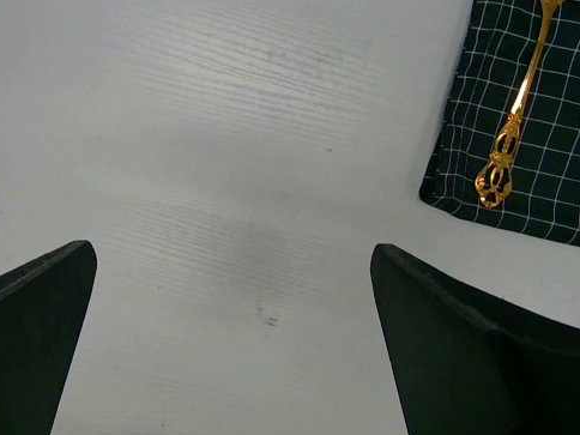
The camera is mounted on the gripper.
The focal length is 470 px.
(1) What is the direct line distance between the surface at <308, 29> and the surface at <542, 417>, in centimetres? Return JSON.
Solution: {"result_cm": 28}
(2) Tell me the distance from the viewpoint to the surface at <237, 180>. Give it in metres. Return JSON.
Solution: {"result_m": 0.32}
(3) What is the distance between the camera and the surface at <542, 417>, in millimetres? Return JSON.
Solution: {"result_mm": 69}
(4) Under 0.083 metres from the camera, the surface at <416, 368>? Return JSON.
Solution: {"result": false}
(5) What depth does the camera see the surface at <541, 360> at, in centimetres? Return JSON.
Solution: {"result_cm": 7}
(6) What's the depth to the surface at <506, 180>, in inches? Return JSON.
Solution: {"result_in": 13}
